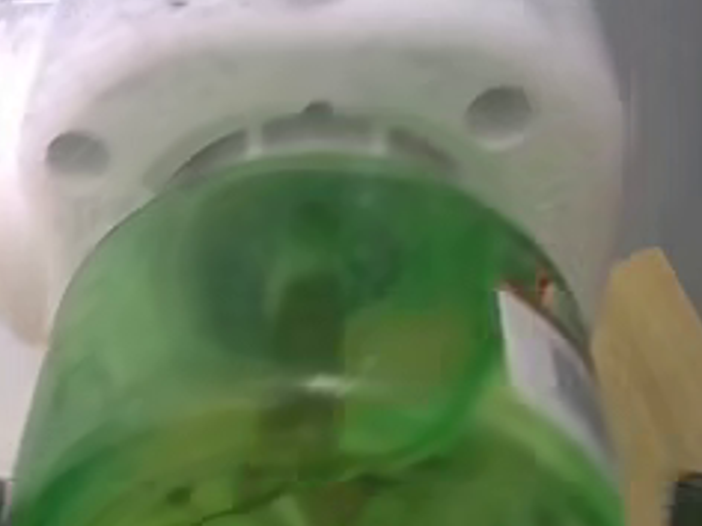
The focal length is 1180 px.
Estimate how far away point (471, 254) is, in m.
0.089
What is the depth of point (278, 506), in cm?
8.0
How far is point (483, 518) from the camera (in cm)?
8.0
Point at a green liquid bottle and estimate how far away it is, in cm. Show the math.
Position in the image: (400, 521)
Edges: (19, 465), (611, 465)
Apparent span = 611 − 19 = 592 px
Real span ≈ 4.2 cm
Depth = focal length × real span / apparent span = 1180 × 4.2 / 592 = 8.4 cm
